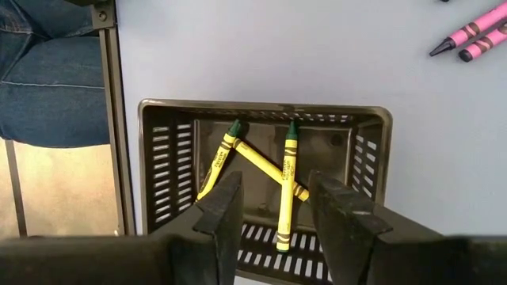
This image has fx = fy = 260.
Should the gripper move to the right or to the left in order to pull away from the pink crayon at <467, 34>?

left

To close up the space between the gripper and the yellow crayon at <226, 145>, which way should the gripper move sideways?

left

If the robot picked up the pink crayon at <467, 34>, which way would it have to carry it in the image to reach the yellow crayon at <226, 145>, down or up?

down

